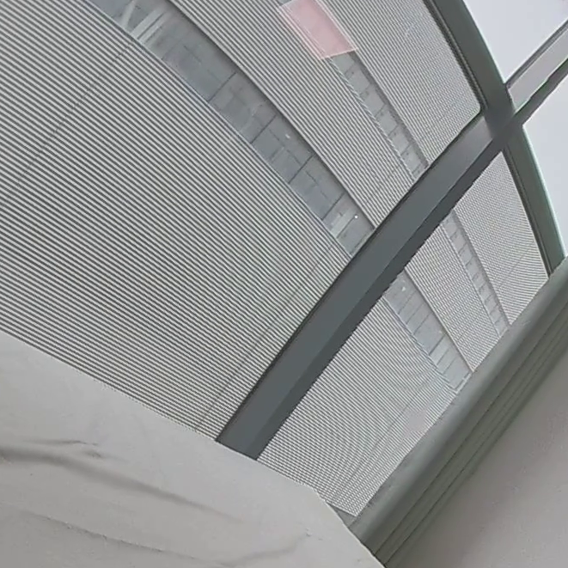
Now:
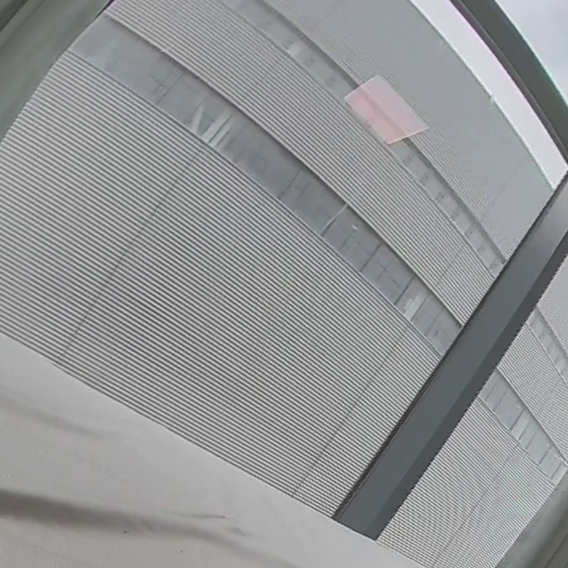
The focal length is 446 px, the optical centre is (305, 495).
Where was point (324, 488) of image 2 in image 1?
[209, 408]
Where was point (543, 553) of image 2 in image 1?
[425, 476]
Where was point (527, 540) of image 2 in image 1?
[410, 462]
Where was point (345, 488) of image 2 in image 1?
[230, 408]
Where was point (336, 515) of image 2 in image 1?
[222, 433]
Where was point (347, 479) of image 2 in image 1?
[232, 399]
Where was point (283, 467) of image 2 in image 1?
[168, 388]
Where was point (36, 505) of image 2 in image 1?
out of view
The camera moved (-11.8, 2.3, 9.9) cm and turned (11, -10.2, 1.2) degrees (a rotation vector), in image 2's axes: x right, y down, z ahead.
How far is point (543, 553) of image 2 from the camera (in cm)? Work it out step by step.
In image 1: (425, 476)
Lens distortion: too large to triangulate
Estimated depth ≈ 171.8 cm
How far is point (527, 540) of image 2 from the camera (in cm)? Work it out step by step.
In image 1: (410, 462)
Lens distortion: too large to triangulate
Estimated depth ≈ 172.8 cm
